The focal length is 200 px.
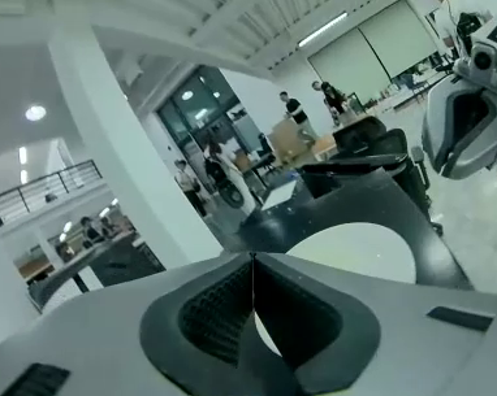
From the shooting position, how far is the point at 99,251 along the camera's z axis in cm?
98.5

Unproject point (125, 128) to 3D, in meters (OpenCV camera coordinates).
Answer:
(-0.614, -0.320, 0.837)

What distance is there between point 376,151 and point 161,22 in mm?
2167

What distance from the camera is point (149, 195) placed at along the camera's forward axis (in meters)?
0.854

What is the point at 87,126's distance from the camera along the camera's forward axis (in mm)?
779

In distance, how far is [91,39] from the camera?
74.1 centimetres

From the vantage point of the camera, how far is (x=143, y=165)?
87.4cm

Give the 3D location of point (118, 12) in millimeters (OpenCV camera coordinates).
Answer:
(-1042, -1387, 927)

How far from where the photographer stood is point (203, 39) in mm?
1776

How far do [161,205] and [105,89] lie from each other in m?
0.689

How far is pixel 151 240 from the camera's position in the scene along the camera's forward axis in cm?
93.7

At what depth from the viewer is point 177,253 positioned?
91.7 centimetres

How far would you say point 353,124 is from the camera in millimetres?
1001

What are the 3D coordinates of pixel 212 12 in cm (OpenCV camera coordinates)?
(-41.9, -204.6, 155.9)
